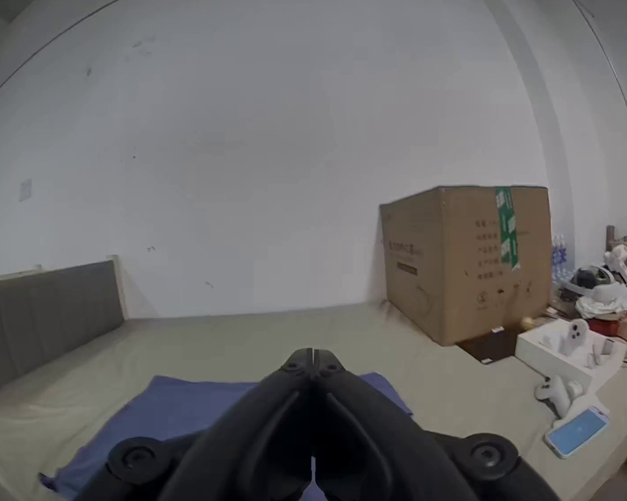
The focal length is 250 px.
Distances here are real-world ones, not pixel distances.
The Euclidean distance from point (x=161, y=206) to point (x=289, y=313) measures 3 feet.
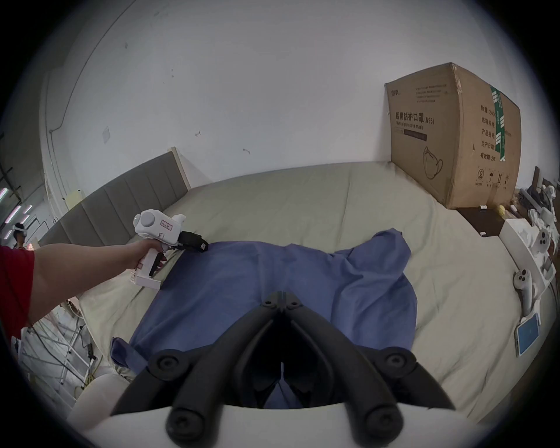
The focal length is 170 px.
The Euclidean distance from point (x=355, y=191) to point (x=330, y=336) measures 2 feet.
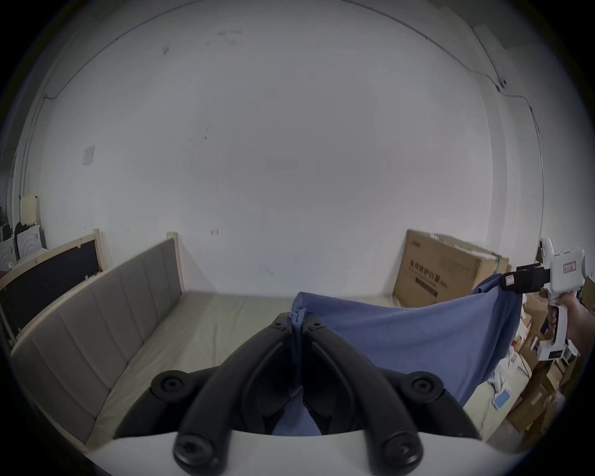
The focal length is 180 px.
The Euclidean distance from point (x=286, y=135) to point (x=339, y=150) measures 1 foot.
